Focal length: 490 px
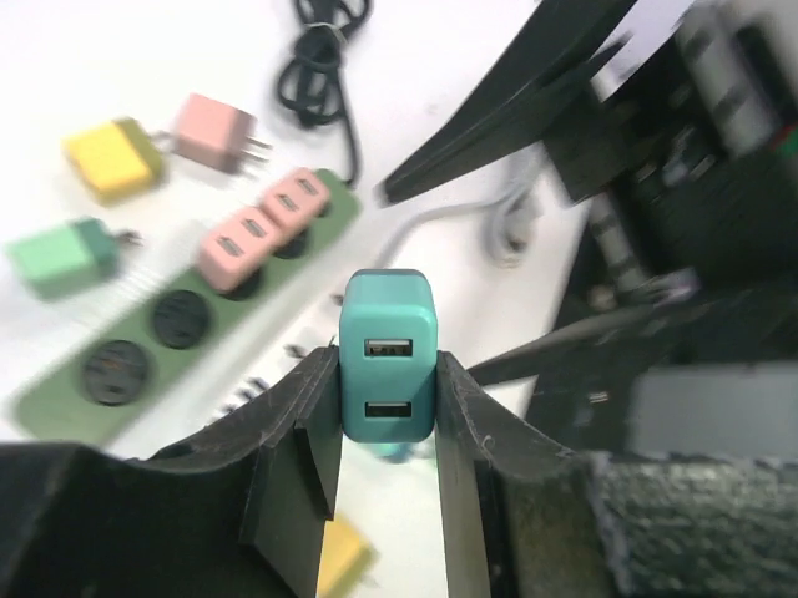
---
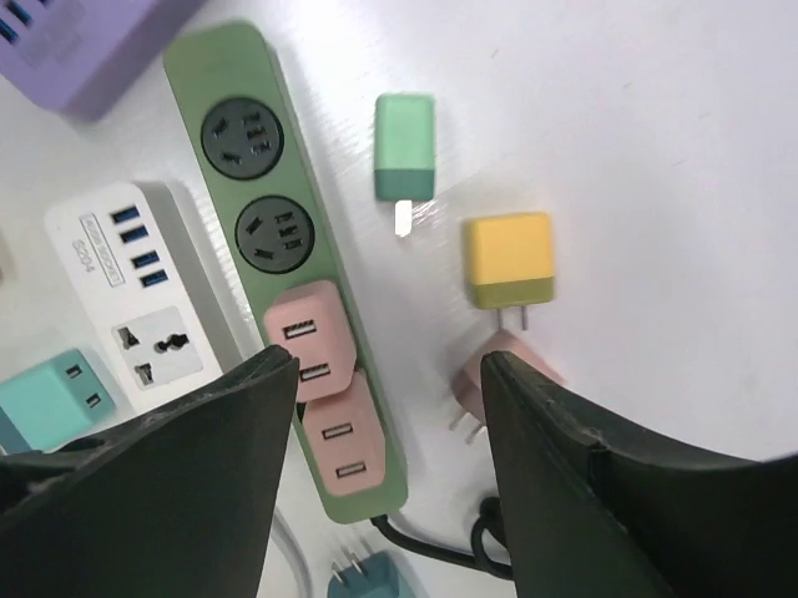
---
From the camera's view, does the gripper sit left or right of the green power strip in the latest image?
Right.
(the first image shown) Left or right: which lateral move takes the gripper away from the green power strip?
Right.
